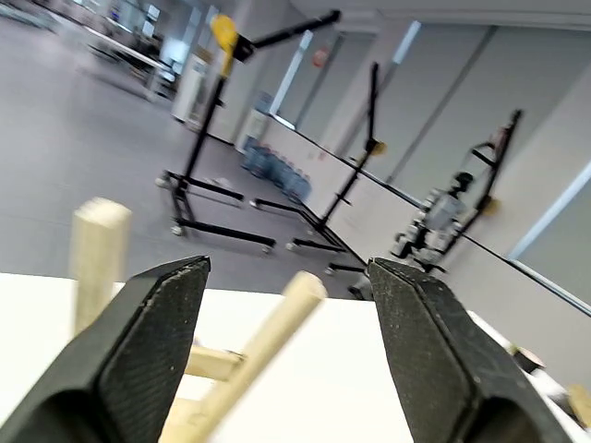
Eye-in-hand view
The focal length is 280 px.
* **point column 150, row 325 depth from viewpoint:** 6 cm
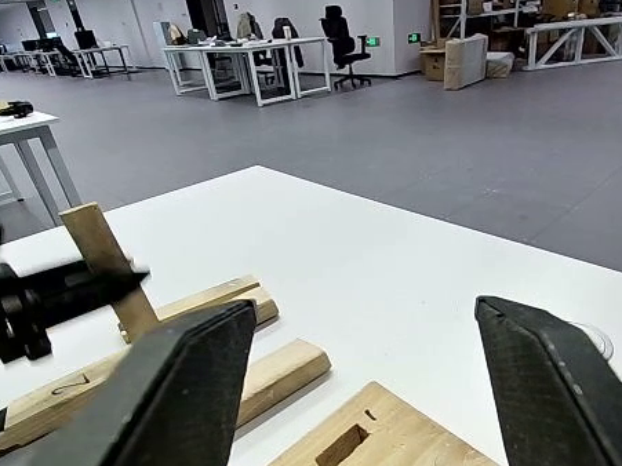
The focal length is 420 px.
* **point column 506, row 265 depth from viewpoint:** 43 cm
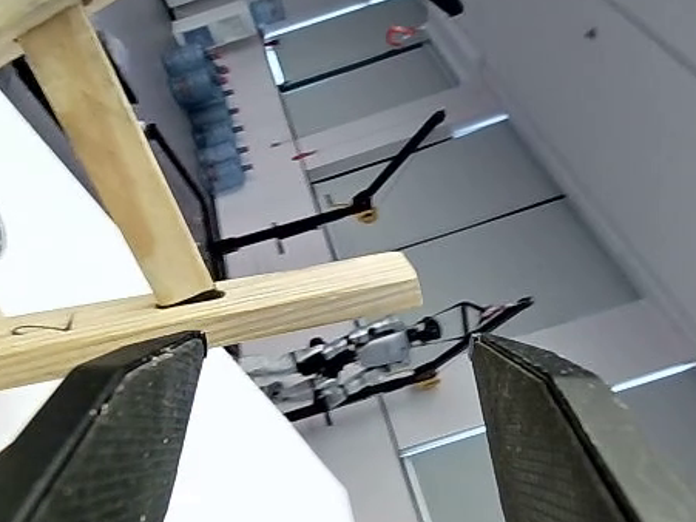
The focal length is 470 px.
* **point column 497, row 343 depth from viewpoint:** 9 cm
